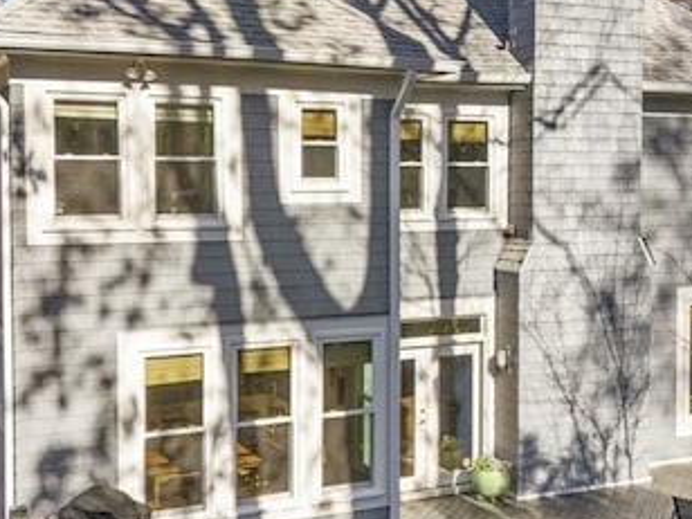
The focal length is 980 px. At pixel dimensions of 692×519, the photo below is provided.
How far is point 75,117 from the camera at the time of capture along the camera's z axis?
9.76 meters

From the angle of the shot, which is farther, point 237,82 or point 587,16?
point 587,16

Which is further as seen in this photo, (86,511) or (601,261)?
(601,261)

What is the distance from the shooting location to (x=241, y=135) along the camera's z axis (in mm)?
10317

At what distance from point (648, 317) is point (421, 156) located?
3.88 metres

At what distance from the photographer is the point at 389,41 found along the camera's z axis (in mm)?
10987

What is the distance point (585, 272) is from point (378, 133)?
3.61 meters

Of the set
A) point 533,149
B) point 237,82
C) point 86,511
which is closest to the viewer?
point 86,511

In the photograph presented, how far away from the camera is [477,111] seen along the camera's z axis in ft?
40.6

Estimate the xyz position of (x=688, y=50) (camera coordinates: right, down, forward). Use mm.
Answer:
(5098, -3110, 14121)

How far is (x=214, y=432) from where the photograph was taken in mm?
10397

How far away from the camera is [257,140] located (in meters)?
10.4

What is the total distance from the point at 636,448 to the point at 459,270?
3465 mm

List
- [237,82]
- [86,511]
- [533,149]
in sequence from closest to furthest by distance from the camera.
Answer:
[86,511] → [237,82] → [533,149]

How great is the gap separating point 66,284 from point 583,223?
6.43m

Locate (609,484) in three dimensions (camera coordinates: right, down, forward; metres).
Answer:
(3.51, 2.98, 12.81)

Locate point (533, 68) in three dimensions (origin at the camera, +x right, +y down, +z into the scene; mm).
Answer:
(2370, -2413, 12130)

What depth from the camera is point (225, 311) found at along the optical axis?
1035 cm

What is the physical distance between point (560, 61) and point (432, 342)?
3939mm

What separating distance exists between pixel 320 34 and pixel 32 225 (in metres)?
3.56

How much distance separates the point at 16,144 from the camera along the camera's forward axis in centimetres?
950

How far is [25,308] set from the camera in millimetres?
9653

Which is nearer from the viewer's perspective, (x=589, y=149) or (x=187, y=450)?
(x=187, y=450)
